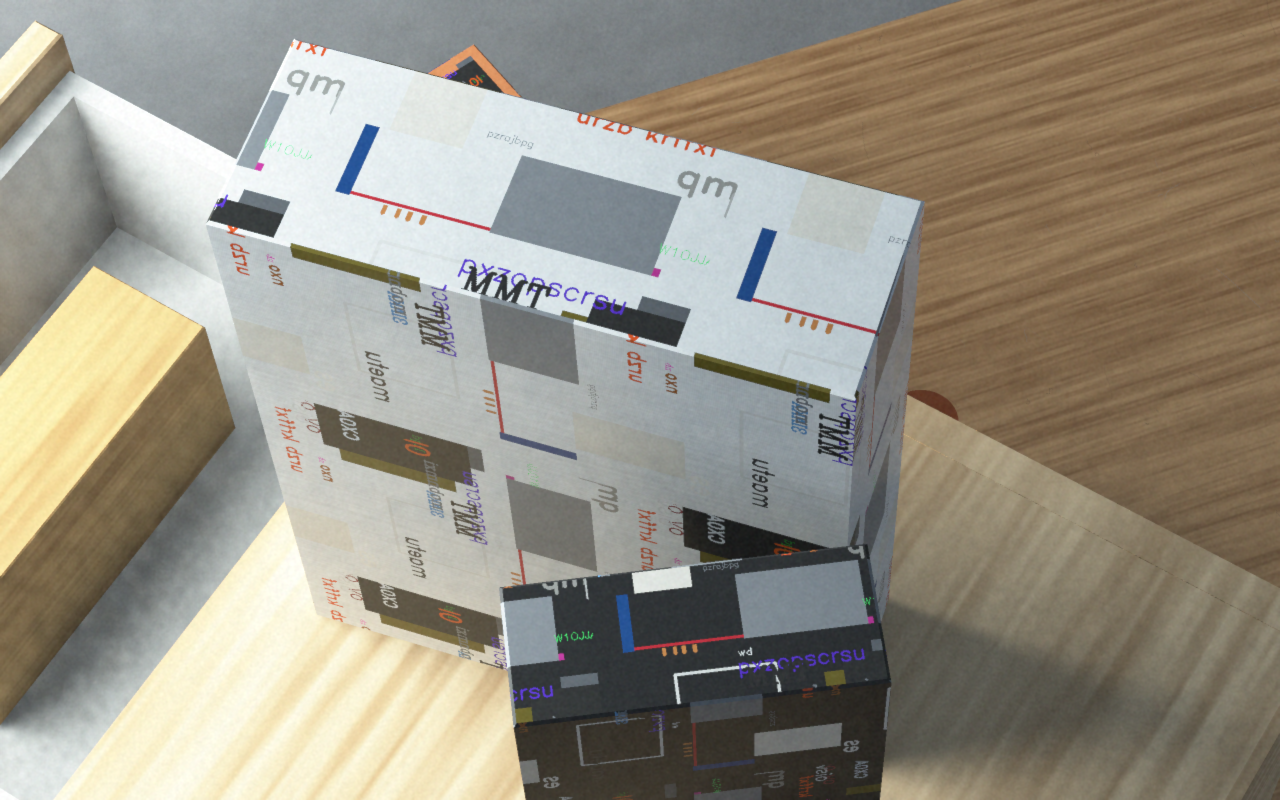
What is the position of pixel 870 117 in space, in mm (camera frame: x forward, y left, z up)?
(1458, -111, 136)

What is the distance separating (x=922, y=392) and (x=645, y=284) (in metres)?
0.536

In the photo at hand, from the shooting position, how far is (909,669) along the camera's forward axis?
90.2 centimetres

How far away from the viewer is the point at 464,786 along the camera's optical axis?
0.887 metres

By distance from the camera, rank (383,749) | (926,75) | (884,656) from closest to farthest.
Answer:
(884,656) < (383,749) < (926,75)

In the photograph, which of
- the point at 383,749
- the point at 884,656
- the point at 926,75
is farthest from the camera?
the point at 926,75

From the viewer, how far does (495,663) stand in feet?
2.962

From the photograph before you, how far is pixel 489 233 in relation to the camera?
0.724 m

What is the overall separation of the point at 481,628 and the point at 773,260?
20.9cm

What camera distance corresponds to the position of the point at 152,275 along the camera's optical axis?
1.120m

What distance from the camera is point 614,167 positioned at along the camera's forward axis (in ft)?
2.402

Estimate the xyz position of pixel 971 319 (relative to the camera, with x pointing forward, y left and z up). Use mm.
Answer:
(1400, -153, 37)

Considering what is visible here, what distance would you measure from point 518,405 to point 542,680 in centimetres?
7.6

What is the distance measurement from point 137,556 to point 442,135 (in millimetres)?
368

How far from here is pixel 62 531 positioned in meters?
1.003

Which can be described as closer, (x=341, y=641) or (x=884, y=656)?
(x=884, y=656)

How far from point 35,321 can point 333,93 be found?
39.5 cm

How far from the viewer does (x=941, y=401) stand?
4.055ft

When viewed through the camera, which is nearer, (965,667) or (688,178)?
(688,178)

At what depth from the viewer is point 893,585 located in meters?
0.916

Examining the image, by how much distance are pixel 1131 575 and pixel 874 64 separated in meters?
0.600

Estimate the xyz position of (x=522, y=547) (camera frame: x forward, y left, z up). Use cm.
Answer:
(82.7, 3.2, -4.0)

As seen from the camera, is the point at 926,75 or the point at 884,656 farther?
the point at 926,75
